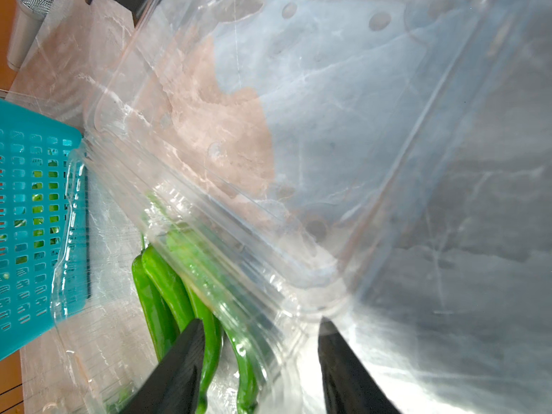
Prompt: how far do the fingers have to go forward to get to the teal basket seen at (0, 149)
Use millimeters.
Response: Something like 140 millimeters.

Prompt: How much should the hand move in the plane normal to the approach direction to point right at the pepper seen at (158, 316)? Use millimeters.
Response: It's 69 millimeters left and 52 millimeters down in the gripper's frame.

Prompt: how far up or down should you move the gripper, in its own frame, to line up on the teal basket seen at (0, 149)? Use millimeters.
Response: It's 28 millimeters up.

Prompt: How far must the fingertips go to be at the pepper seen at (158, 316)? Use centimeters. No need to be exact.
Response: roughly 10 centimeters

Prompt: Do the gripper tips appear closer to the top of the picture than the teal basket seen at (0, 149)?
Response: No.

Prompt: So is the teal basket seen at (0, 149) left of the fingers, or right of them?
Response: Hmm, left.

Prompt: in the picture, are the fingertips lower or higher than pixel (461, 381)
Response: In the picture, the fingertips appear higher than pixel (461, 381).

